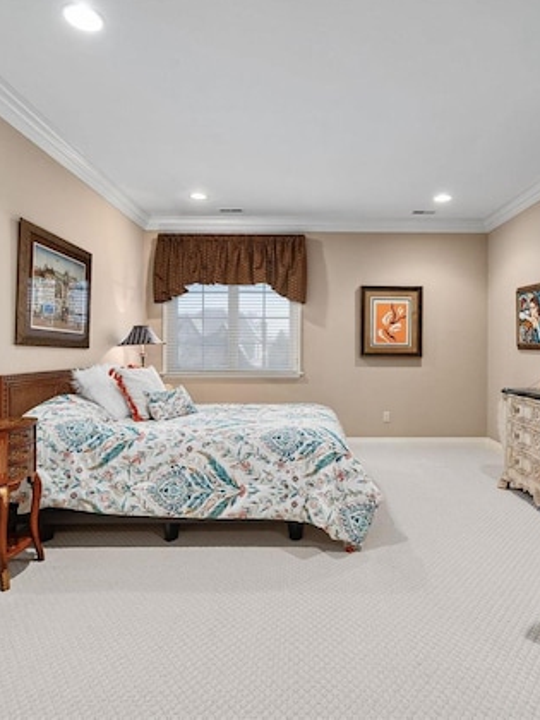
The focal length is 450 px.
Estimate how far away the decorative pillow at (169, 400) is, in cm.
357.7
